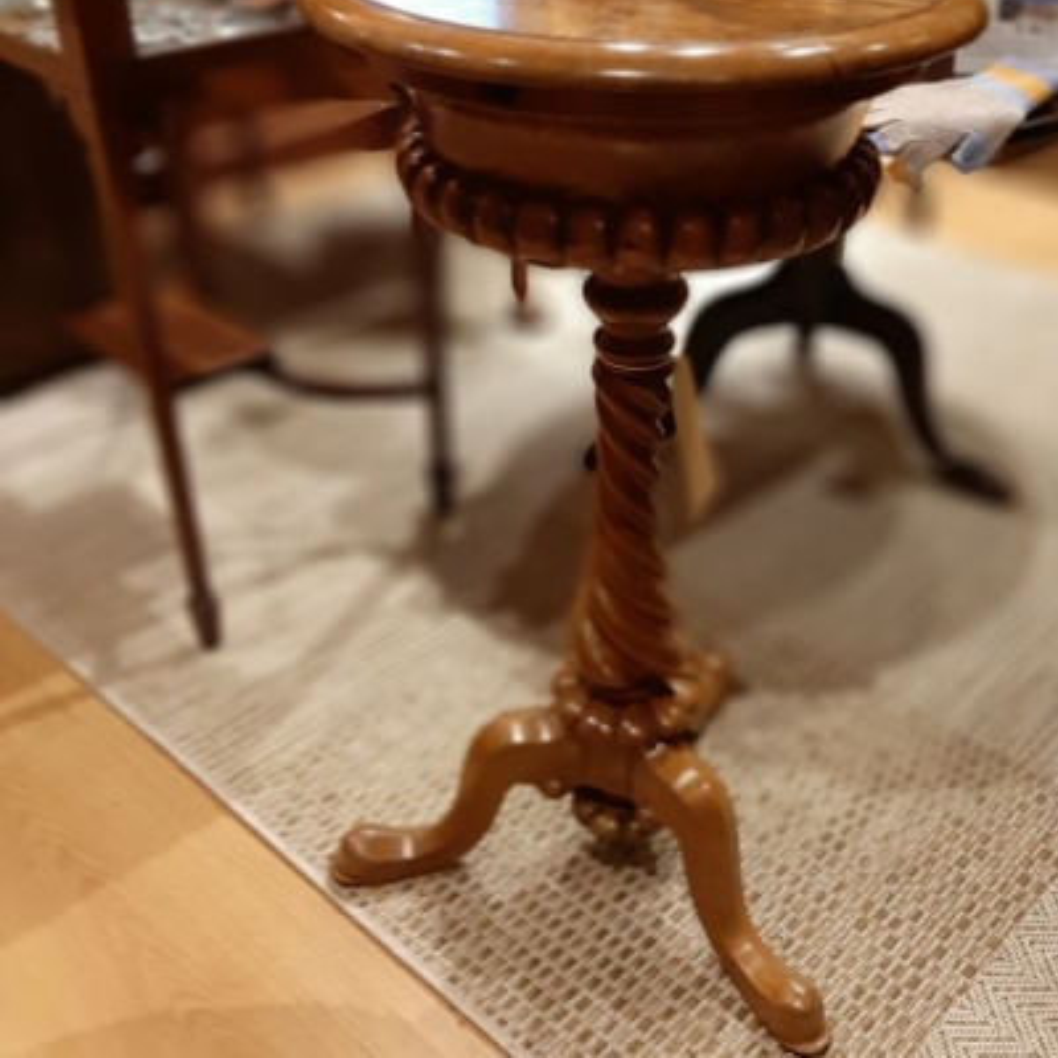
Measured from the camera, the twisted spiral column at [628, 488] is 156.5 centimetres away.
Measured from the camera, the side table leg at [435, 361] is 214.4 centimetres away.
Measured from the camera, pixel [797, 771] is 182.3 centimetres away.
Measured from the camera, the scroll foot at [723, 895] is 158.4 centimetres away.
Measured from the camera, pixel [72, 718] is 186.3 centimetres away.
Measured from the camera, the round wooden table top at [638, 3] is 139.9 centimetres away.
